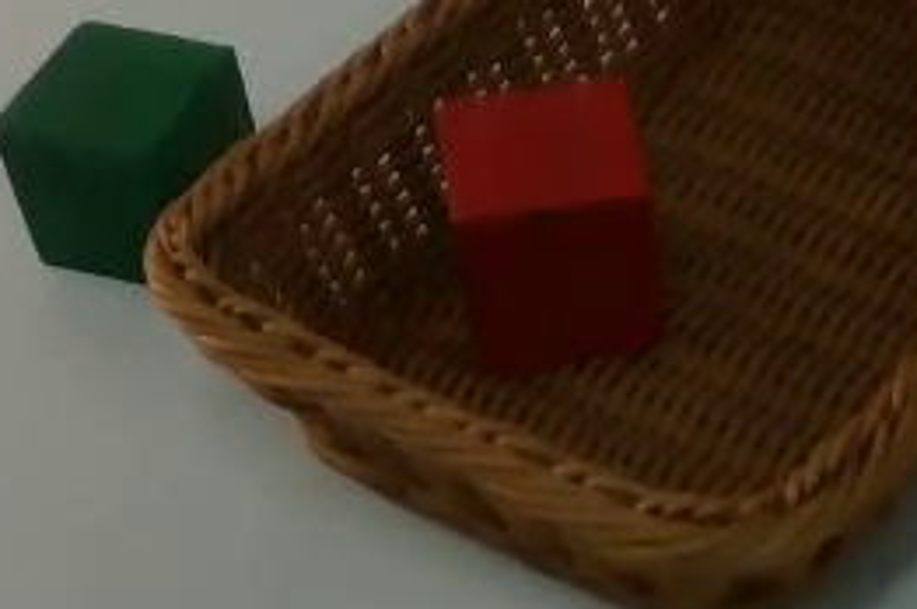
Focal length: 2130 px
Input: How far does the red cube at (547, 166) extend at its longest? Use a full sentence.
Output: Based on the photo, the length of the red cube at (547, 166) is estimated at 0.069 meters.
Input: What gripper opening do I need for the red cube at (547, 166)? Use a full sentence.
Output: The red cube at (547, 166) has a width of 0.047 meters.
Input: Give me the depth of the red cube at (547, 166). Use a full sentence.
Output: In camera coordinates, the red cube at (547, 166) has a depth of 0.522 meters.
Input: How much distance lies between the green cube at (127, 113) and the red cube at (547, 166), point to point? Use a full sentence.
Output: The straight-line distance between the green cube at (127, 113) and the red cube at (547, 166) is 0.128 meters.
